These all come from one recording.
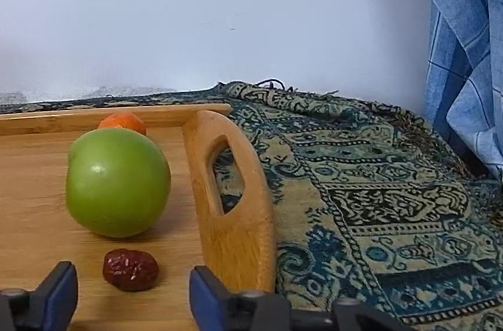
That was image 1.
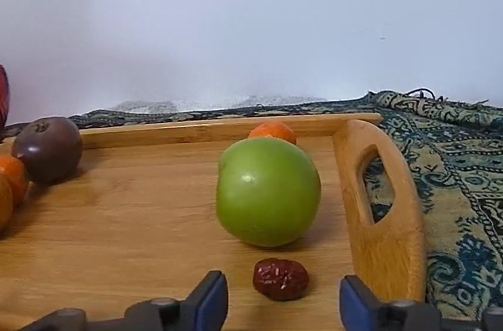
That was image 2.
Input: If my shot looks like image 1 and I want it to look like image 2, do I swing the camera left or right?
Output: Left
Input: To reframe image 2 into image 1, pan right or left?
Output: Right
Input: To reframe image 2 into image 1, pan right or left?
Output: Right
